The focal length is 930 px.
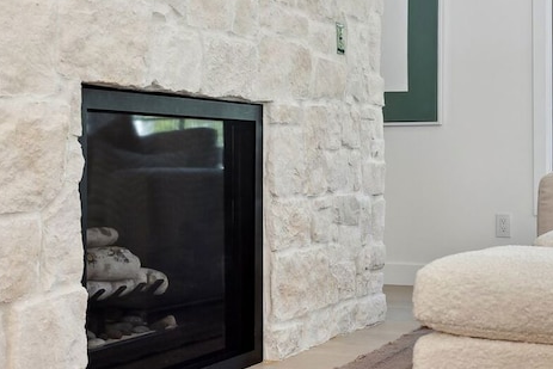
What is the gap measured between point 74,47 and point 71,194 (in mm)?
337

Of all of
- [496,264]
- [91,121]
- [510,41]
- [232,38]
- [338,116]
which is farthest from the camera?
[510,41]

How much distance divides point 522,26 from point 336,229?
80.2 inches

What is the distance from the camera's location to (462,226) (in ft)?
16.8

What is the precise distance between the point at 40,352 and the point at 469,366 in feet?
3.07

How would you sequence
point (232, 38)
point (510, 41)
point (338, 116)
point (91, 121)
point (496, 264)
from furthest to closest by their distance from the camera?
point (510, 41)
point (338, 116)
point (232, 38)
point (91, 121)
point (496, 264)

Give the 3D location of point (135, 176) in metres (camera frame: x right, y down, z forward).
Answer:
(-0.39, -0.02, 2.59)

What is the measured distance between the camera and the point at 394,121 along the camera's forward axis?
525cm

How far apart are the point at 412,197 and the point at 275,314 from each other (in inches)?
89.3

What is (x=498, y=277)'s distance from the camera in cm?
163

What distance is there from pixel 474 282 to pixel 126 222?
1193 millimetres

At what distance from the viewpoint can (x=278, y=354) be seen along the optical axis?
3.14m

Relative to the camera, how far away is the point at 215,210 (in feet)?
9.87

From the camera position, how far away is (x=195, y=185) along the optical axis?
9.49ft

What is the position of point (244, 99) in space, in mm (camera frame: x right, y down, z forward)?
(-103, -270, 2966)

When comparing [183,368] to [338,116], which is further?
[338,116]

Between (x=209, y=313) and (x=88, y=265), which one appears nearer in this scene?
(x=88, y=265)

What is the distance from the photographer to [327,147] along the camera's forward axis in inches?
138

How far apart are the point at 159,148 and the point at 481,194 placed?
110 inches

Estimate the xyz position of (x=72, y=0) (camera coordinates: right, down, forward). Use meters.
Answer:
(-0.47, -0.42, 2.12)

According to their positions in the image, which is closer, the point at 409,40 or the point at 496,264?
the point at 496,264

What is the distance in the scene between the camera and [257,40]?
9.79 ft

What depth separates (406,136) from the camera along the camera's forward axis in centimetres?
524
